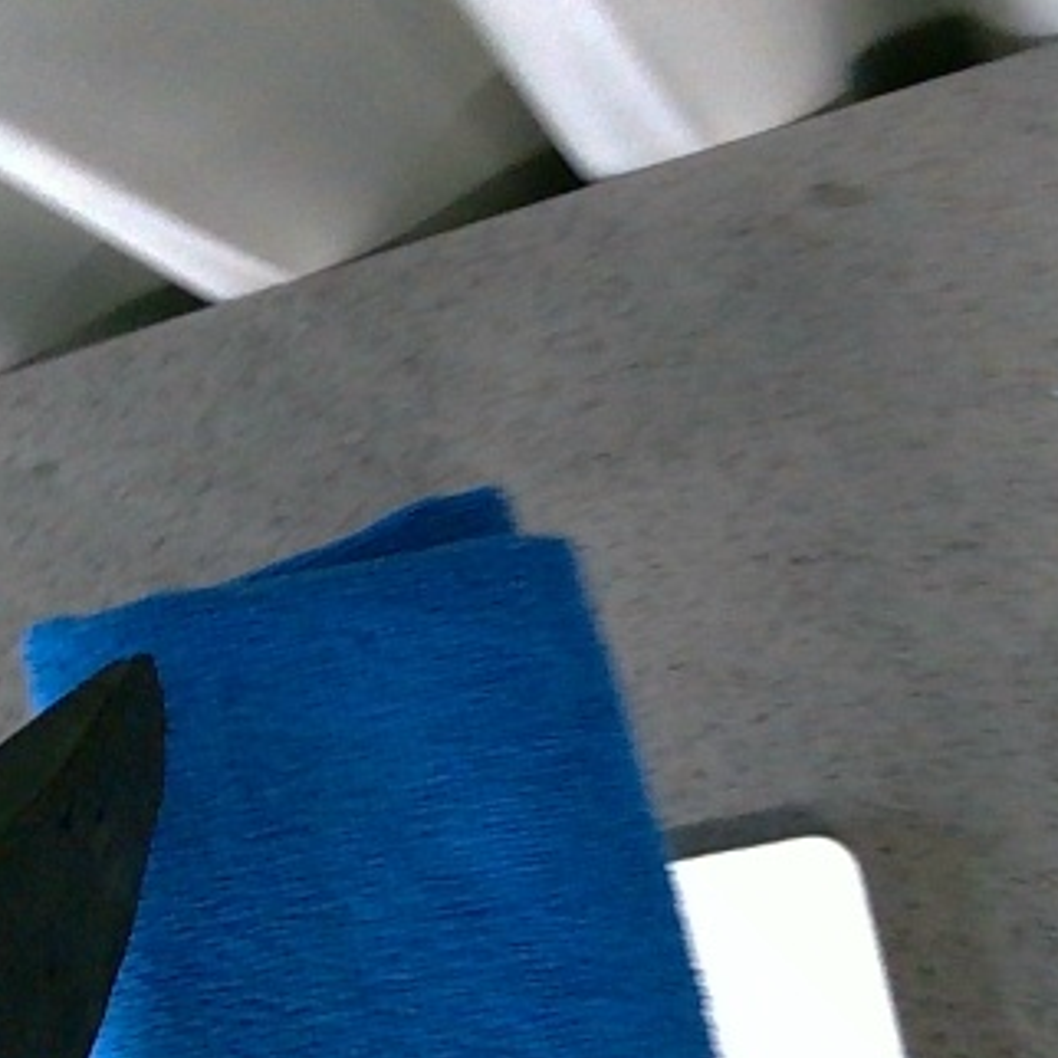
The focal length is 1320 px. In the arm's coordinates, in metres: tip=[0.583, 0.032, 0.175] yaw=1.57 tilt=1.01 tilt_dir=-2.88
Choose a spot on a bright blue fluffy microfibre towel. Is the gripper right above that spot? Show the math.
Bright blue fluffy microfibre towel: pixel (409, 984)
Spot straight below the gripper: (967, 936)
Error right in the picture ≈ -0.072 m
Error up in the picture ≈ -0.016 m
Picture right, in the arm's axes = (cos(yaw), sin(yaw)) = (cos(1.57), sin(1.57)) = (0.001, 1.000)
Picture up, in the arm's axes = (-sin(yaw), cos(yaw)) = (-1.000, 0.001)
Move = error right × picture right + error up × picture up = -0.072 × (0.001, 1.000) + (-0.016) × (-1.000, 0.001) = (0.016, -0.072) m
Target = tip + move = (0.583, 0.032) + (0.016, -0.072) = (0.599, -0.040) m
Length of the move = √(0.016² + (-0.072)²) = 0.074 m
Lined up (within 0.02 m)? 0.074 ≥ 0.02, so no
